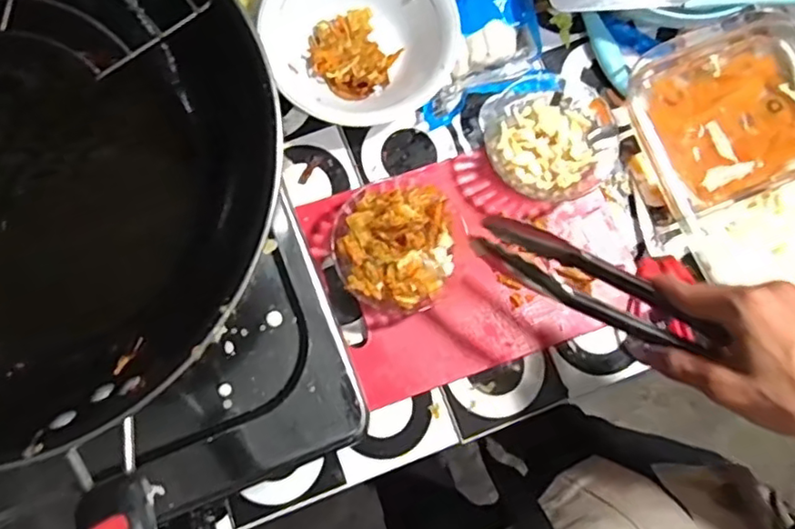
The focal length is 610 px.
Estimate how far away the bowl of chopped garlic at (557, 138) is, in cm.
53.6
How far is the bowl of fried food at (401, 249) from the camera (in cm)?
50.4
